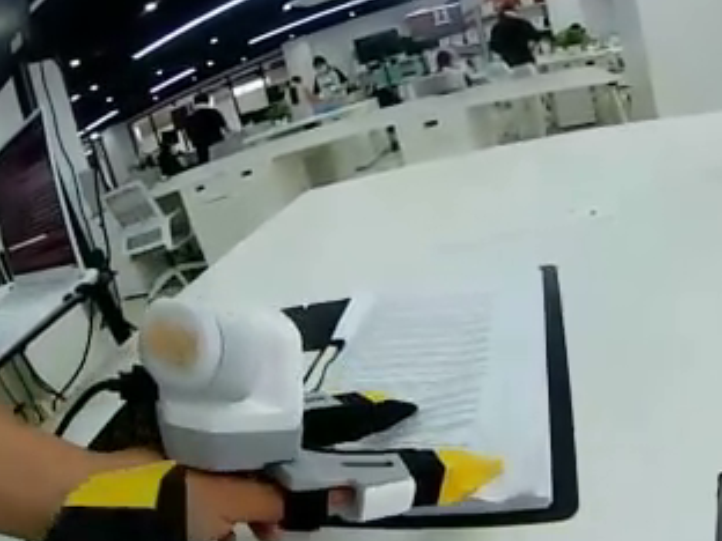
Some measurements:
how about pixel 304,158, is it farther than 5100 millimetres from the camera No
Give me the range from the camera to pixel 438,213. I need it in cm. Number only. 79.2
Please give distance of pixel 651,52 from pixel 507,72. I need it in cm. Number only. 111.2
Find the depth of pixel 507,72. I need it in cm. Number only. 311.7
